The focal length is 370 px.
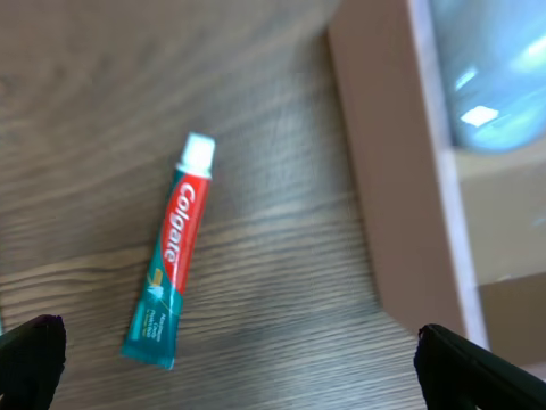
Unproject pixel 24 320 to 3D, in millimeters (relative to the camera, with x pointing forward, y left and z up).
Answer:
(225, 162, -75)

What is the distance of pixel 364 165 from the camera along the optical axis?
0.225 meters

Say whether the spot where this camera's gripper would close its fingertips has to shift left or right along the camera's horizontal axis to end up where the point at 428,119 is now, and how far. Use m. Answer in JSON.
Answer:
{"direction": "right", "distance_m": 0.066}

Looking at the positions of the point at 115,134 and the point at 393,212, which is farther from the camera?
the point at 115,134

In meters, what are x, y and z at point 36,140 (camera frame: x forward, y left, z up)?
(0.221, 0.150, 0.041)

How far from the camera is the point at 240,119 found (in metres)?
0.233

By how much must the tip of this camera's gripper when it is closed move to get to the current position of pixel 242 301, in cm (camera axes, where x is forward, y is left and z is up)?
(14.4, 1.0, -2.8)

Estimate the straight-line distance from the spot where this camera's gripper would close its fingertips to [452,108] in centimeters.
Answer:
11.1

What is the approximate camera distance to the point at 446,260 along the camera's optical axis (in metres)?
0.150

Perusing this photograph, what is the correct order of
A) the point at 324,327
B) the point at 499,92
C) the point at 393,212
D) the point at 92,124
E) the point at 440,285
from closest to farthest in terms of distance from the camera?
1. the point at 499,92
2. the point at 440,285
3. the point at 393,212
4. the point at 92,124
5. the point at 324,327

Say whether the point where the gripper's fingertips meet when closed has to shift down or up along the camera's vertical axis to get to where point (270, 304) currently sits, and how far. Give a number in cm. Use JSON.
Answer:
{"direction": "down", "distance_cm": 3.1}

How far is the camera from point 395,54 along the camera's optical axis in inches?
6.12

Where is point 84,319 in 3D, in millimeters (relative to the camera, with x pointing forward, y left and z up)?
(229, 123, -75)

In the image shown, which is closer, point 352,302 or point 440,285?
point 440,285

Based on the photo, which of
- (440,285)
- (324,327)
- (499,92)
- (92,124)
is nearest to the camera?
(499,92)

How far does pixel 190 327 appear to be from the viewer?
0.236 meters

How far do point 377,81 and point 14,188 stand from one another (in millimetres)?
223

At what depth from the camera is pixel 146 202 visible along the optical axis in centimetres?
23.0

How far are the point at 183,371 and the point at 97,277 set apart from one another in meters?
0.084

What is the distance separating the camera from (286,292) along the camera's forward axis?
24.1 centimetres

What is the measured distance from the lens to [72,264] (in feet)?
0.744

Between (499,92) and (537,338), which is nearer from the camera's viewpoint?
(499,92)

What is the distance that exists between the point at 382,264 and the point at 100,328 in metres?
0.184

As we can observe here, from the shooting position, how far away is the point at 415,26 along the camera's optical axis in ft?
0.451

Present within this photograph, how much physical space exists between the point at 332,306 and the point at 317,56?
0.161 metres

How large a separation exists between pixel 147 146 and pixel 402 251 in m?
0.161

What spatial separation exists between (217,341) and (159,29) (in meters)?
0.203
